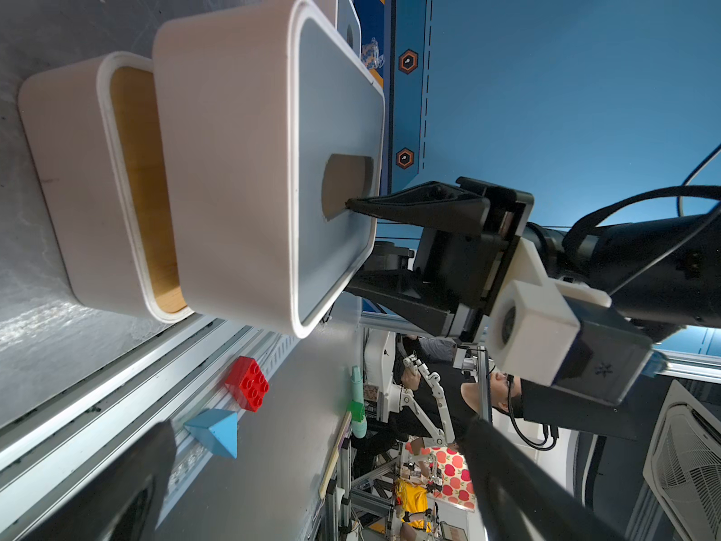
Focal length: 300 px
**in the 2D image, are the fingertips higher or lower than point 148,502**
Higher.

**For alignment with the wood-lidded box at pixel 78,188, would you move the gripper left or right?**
Left.

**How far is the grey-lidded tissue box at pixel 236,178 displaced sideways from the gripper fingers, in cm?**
3.3 cm to the left.

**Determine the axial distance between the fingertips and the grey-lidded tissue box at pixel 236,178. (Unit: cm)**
5.3 cm.

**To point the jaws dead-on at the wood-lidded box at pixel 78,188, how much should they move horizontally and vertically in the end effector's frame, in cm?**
11.6 cm to the left, 5.4 cm up.

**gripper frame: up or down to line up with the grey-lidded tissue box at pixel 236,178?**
Up.

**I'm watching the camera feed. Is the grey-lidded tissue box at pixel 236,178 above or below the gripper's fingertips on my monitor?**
Above.

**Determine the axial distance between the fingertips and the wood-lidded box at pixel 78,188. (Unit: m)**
0.082 m.

